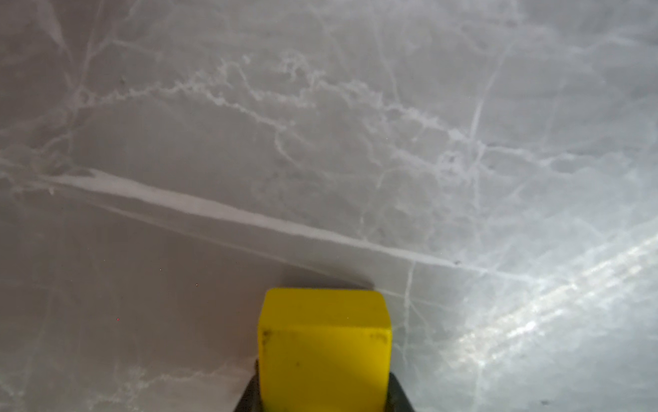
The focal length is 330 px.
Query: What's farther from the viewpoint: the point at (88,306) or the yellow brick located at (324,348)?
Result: The point at (88,306)
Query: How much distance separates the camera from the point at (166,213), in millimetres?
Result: 91 millimetres
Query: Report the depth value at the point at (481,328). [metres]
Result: 0.088 metres
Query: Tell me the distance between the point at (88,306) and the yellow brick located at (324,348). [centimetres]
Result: 7.8 centimetres
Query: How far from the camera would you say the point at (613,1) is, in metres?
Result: 0.066 metres
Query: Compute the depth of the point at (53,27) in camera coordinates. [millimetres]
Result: 82 millimetres
